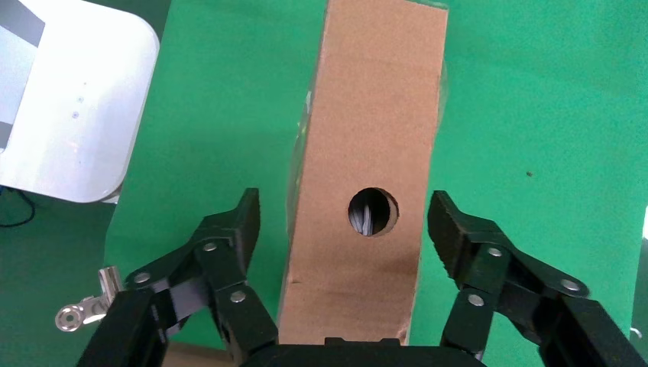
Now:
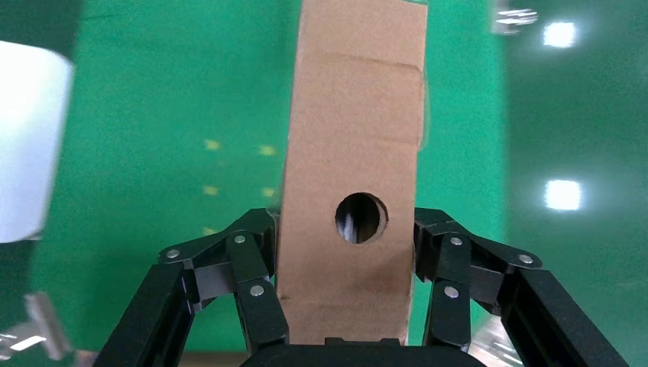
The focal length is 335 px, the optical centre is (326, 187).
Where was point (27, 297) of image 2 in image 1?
[101, 271]
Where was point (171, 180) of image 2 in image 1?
[253, 162]
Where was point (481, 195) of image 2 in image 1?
[622, 222]
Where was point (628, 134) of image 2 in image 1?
out of view
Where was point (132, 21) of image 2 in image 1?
out of view
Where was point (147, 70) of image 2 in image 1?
[239, 36]
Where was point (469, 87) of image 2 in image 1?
[622, 84]
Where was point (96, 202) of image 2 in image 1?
[174, 177]
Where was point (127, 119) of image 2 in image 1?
[213, 89]
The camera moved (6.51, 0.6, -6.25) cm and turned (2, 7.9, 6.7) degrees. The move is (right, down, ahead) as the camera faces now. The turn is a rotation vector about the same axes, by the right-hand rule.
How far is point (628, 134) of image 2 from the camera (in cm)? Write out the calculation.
Same point in image 1: out of view, so can't triangulate
Depth: about 54.4 cm
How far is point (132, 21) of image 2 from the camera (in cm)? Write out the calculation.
Same point in image 1: out of view, so can't triangulate
Depth: about 46.7 cm
